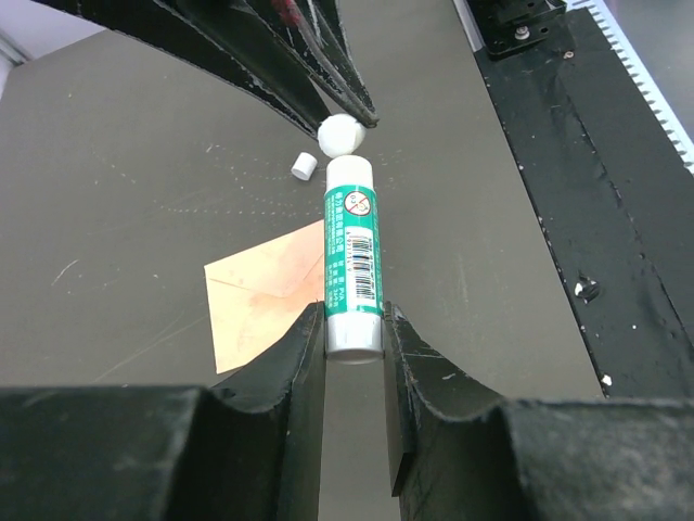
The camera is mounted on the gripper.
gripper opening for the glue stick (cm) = 1.8
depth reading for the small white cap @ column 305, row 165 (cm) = 42.8
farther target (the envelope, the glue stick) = envelope
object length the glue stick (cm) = 7.5
